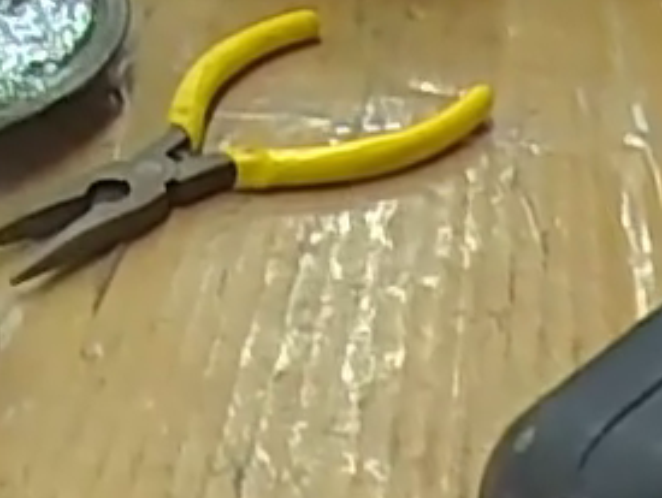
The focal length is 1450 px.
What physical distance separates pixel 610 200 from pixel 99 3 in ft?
0.47

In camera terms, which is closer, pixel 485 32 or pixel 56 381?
pixel 56 381

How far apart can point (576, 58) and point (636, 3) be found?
0.138 ft

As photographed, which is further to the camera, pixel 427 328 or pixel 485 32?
pixel 485 32

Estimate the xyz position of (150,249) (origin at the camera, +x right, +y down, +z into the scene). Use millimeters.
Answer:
(-39, 0, 309)

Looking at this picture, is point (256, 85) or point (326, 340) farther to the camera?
point (256, 85)

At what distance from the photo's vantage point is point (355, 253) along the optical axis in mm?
309

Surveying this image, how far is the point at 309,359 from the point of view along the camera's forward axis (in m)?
0.28

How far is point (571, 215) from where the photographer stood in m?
0.32

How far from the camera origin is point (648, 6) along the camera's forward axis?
0.41 metres

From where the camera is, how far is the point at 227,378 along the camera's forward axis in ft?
0.92

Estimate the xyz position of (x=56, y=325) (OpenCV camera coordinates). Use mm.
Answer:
(-56, 16, 291)

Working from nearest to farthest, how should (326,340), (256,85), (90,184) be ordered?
(326,340) < (90,184) < (256,85)

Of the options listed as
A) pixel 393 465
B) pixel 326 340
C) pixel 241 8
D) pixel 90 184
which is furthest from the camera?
pixel 241 8

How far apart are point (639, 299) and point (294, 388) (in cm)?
7.7

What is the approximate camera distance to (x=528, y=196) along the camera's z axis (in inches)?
12.94

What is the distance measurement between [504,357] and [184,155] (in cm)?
8.8

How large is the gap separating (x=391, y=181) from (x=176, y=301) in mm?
62

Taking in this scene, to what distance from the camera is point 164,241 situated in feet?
1.02

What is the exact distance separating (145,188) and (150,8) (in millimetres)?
99

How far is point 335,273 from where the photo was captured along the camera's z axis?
0.996 feet

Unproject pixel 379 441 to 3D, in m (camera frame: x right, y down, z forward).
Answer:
(0.008, 0.035, 0.264)

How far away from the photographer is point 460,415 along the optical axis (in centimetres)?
27.1
